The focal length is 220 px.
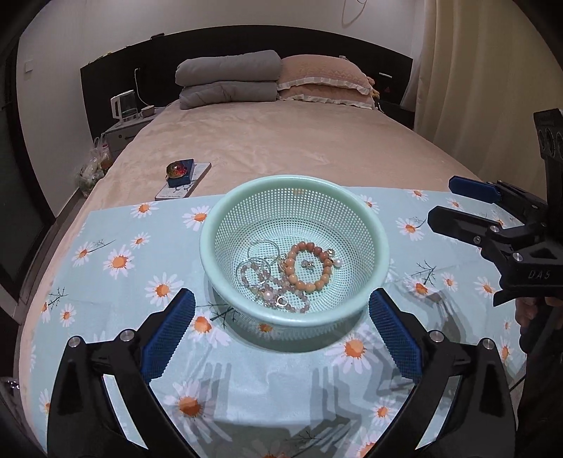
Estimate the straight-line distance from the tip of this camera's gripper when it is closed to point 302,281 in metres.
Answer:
0.140

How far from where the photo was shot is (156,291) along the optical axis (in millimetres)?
244

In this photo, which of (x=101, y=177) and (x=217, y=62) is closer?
(x=217, y=62)

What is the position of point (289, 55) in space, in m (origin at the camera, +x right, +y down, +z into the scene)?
(0.059, -1.332, 1.272)

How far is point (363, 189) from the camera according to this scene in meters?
0.433

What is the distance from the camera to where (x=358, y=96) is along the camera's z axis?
1.220 m

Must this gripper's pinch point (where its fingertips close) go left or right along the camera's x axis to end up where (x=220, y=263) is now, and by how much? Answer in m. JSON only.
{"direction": "left", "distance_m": 0.068}

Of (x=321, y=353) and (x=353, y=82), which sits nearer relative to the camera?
(x=321, y=353)

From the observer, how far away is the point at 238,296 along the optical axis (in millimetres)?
176

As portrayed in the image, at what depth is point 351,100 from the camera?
4.081 ft

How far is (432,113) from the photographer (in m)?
1.249

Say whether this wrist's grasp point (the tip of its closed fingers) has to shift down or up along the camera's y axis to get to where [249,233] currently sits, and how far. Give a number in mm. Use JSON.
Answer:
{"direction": "up", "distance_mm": 28}

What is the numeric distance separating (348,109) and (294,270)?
1241 millimetres

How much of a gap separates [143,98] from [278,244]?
1.770 meters

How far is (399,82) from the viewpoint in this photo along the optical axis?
58.83 inches

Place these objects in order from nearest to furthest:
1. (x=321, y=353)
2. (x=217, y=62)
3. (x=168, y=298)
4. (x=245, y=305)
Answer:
(x=245, y=305)
(x=321, y=353)
(x=168, y=298)
(x=217, y=62)

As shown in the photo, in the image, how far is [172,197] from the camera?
0.394m

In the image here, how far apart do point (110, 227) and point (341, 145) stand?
653 mm

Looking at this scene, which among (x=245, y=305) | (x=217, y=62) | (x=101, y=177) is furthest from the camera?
(x=101, y=177)

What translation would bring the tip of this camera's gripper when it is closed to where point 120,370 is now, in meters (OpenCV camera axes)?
(-0.052, 0.011, -0.086)

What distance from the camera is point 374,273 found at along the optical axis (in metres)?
0.202

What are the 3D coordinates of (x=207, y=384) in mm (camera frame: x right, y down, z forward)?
(-75, 157, 169)

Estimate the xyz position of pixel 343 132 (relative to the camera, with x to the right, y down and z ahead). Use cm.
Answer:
(23.1, -36.1, 73.3)

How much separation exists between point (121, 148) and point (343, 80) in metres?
1.597

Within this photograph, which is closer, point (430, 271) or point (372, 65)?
point (430, 271)

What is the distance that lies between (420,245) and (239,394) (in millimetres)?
361

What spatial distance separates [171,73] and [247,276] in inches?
67.86
